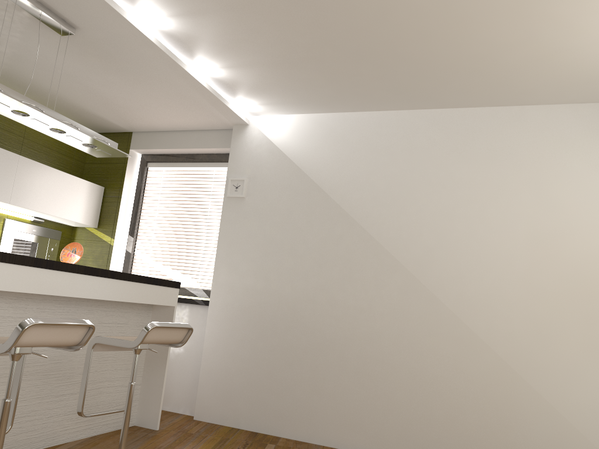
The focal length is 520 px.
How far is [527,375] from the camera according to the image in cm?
364

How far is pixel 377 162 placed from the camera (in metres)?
4.34

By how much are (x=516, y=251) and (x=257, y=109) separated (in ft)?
8.15

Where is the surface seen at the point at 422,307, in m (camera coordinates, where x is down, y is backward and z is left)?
(0.64, -3.98, -0.94)

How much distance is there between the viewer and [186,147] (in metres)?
5.17

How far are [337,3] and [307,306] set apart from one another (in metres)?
2.36

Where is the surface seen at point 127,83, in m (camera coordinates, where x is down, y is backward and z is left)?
(-1.14, -4.20, 1.39)

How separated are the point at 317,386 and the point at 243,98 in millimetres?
2479

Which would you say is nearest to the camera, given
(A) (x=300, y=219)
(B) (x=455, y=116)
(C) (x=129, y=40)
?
(C) (x=129, y=40)

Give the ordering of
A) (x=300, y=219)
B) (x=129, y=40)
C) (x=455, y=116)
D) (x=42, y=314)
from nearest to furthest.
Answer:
(x=42, y=314) → (x=129, y=40) → (x=455, y=116) → (x=300, y=219)

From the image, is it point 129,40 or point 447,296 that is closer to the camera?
point 129,40

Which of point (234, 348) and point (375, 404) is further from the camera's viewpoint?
point (234, 348)

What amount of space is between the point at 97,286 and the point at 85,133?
1.00 meters

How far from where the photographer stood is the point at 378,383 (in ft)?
13.1

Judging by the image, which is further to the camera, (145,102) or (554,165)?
(145,102)

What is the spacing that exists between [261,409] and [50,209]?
2626 millimetres

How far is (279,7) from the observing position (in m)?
3.08

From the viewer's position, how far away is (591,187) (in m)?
3.74

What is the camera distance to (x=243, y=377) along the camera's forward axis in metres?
4.37

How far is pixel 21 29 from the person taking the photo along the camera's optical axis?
350 cm

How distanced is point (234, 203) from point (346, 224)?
108 cm

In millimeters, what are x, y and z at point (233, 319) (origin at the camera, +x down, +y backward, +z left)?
(825, -4503, 571)

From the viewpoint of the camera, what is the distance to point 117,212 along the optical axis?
5.31 metres
